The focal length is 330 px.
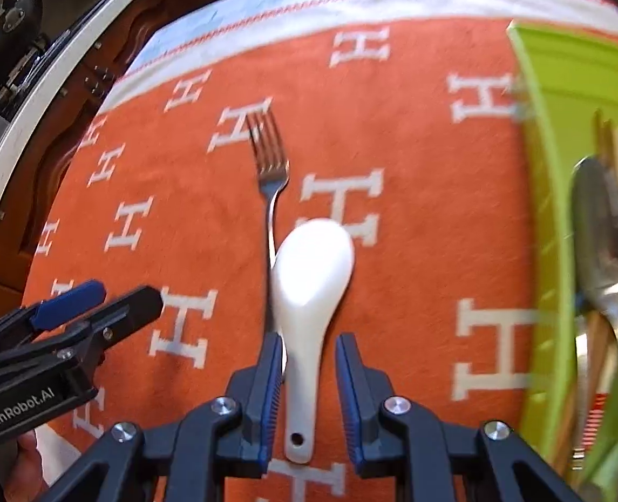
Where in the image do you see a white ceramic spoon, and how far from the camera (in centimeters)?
[307,284], 14.8 centimeters

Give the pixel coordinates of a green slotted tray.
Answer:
(550, 219)

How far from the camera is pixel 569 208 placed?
0.335ft

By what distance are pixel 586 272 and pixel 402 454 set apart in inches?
3.98

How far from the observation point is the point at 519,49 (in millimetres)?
119

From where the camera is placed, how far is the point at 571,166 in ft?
0.438

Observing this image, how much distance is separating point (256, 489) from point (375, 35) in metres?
0.319

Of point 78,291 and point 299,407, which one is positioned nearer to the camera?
point 299,407

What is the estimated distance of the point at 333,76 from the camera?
0.219 meters

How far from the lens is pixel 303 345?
0.141m

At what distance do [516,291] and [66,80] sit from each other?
2.160ft

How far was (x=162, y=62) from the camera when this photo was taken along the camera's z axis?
1.143 ft

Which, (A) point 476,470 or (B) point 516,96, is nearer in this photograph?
(A) point 476,470

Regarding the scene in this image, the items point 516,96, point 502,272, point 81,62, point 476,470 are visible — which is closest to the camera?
point 476,470

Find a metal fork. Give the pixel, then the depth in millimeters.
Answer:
(272, 165), 203 millimeters

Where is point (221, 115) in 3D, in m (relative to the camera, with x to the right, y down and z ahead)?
(-0.071, -0.110, 0.246)

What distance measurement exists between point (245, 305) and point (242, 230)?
1.81 inches

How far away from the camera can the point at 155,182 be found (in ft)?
0.804

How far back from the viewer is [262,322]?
0.166 metres

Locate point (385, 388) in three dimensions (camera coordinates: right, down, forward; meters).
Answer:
(0.023, 0.041, 0.090)
